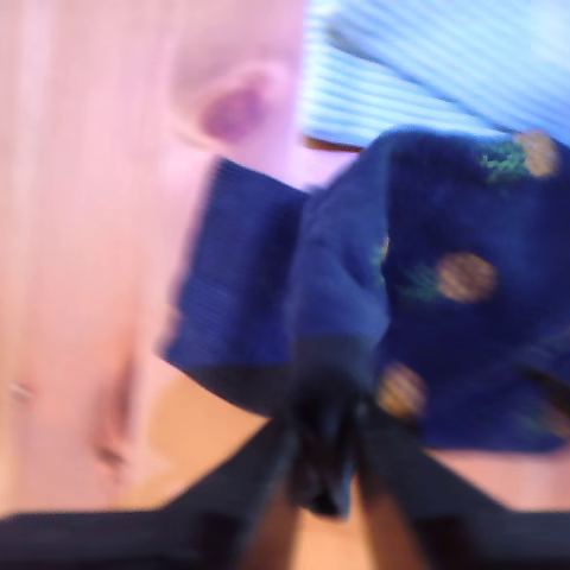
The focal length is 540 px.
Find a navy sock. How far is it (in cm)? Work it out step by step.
Pixel: (469, 286)
Endpoints: (423, 440), (432, 132)
Size in pixels = sqrt((432 - 423)^2 + (440 - 132)^2) = 308 px
Real size ≈ 9.7 cm
Distance = focal length * real size / size in pixels = 540 * 9.7 / 308 = 17.0 cm
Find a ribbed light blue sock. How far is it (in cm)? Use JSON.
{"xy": [494, 59], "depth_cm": 18.1}
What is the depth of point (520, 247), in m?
0.162
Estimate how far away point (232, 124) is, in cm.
21.7
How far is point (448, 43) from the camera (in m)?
0.190
